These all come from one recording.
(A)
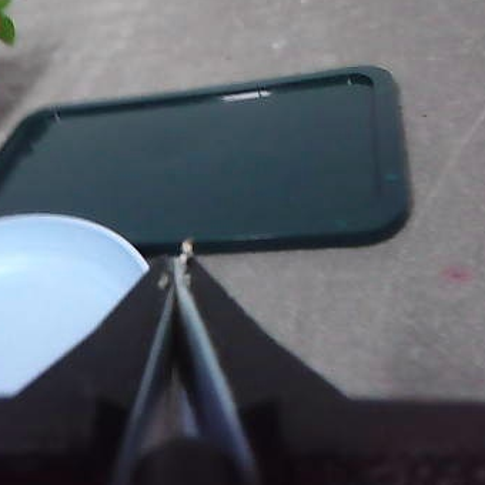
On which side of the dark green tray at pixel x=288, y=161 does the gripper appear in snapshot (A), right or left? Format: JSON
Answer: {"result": "left"}
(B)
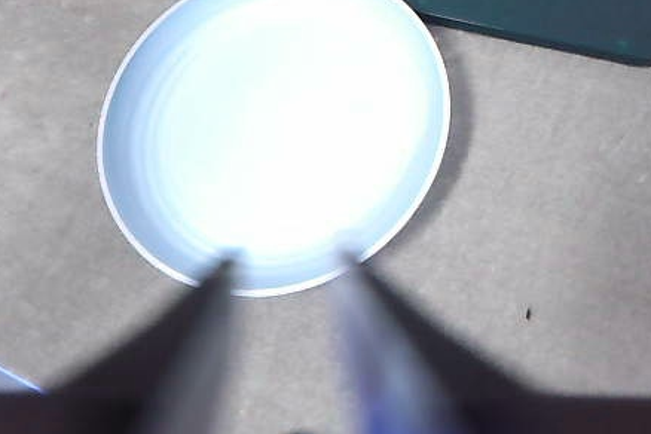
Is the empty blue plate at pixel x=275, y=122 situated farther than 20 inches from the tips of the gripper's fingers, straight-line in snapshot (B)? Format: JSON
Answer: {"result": false}
